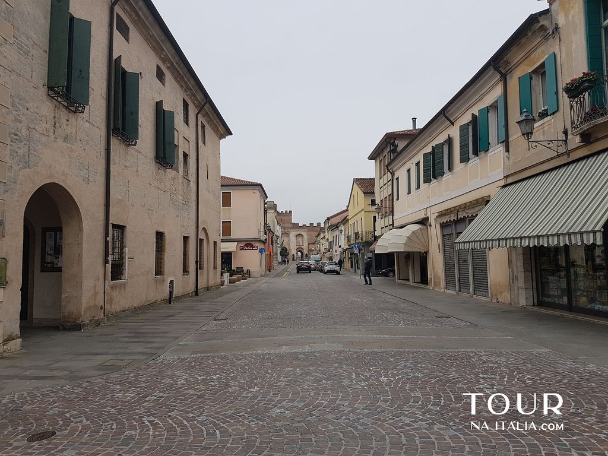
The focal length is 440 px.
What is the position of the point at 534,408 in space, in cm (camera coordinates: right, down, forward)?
(239, 187, 461)

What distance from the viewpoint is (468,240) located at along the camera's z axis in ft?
41.2

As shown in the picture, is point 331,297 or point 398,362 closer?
point 398,362

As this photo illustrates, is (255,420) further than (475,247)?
No

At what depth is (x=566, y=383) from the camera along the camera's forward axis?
5516mm

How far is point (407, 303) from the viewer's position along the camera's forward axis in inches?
634

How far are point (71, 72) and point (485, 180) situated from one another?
12811mm

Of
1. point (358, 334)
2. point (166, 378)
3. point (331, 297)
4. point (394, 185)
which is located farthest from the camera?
point (394, 185)

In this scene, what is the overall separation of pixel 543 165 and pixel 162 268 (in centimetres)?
1246

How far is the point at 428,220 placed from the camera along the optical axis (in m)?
21.8

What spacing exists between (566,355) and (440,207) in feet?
43.8

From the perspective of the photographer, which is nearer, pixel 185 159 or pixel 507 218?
pixel 507 218

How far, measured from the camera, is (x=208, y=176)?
23.0 m

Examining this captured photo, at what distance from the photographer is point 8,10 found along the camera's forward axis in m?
7.59

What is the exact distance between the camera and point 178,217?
58.1 feet

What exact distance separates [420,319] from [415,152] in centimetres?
1422

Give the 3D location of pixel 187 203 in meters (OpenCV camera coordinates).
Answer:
(-5.00, -1.03, 19.05)

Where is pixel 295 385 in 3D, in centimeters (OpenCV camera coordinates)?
(-10, 197, 555)

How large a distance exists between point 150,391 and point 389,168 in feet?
86.8

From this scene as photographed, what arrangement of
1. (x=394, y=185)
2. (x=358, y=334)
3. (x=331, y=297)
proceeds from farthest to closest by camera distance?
(x=394, y=185) > (x=331, y=297) > (x=358, y=334)

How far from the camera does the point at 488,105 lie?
49.2 ft

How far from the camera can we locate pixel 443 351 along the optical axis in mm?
7559

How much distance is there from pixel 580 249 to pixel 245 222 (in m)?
34.0
